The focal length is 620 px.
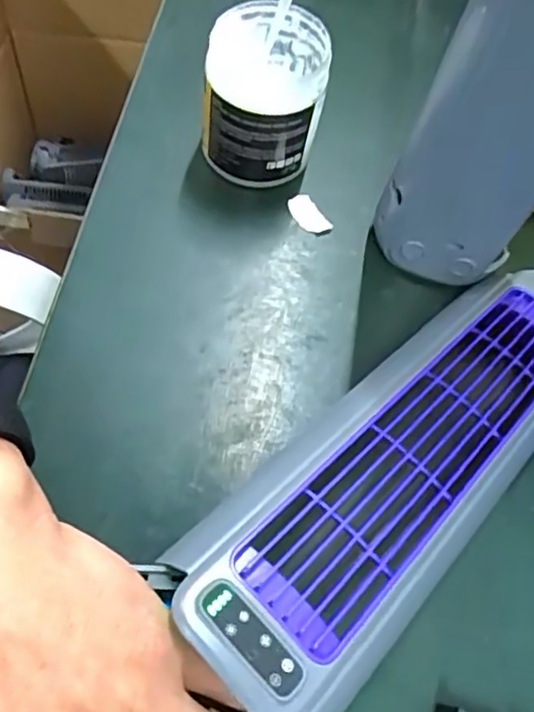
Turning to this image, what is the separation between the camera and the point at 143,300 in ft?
1.22

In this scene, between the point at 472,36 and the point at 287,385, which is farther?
the point at 287,385

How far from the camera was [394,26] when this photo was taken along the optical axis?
521 millimetres

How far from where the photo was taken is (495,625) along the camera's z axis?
31.6 cm

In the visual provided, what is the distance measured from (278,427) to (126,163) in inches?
8.48

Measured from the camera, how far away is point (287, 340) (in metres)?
0.37

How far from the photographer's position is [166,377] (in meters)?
0.35

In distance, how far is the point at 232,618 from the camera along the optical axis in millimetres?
206

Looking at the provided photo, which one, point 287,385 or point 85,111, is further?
point 85,111

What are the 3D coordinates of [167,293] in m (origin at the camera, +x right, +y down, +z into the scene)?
(-0.061, -0.038, 0.375)

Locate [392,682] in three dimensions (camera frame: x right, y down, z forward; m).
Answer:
(0.059, 0.155, 0.293)

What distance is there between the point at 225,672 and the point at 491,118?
0.28 metres

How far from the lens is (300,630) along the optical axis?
21.4 centimetres

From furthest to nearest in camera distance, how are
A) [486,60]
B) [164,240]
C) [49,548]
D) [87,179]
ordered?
1. [87,179]
2. [164,240]
3. [486,60]
4. [49,548]

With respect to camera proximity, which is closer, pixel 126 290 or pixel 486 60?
pixel 486 60

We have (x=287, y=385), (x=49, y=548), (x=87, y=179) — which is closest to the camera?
(x=49, y=548)

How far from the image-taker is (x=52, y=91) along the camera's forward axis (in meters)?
1.12

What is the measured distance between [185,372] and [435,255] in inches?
6.47

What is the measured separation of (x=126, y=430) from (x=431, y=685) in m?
0.20

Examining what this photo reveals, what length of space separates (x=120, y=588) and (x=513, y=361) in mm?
235

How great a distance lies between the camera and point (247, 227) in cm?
41.3

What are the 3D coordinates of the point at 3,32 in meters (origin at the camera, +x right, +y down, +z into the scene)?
(-0.443, -0.539, 1.028)

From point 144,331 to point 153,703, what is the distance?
214mm
